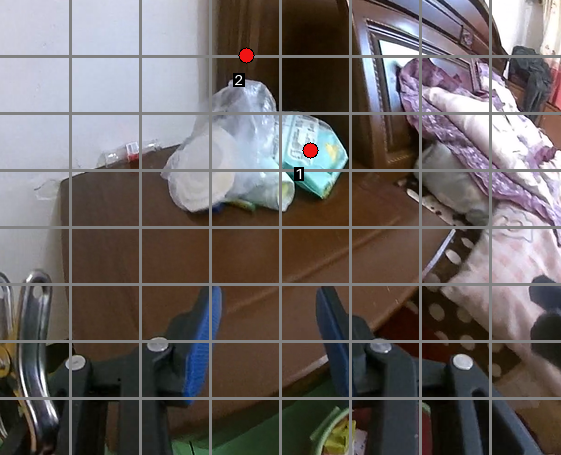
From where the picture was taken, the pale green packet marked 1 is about 37.4 centimeters away.
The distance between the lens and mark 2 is 39.0 centimeters.
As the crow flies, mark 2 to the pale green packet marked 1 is 19.4 centimeters.
